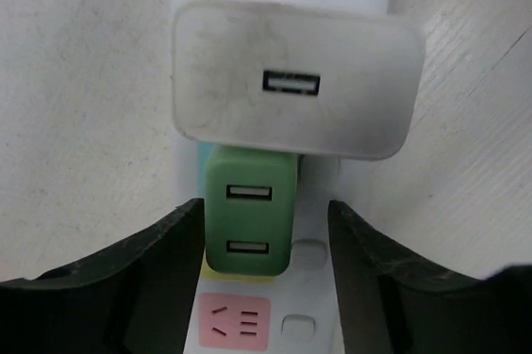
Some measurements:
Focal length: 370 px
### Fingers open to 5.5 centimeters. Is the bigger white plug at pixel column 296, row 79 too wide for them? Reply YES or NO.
NO

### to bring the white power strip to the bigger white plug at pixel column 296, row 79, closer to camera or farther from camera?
closer

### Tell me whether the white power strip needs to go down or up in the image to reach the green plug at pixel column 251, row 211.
up

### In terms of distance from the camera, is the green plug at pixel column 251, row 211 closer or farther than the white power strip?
closer

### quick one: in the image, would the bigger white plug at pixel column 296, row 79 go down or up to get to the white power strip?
down

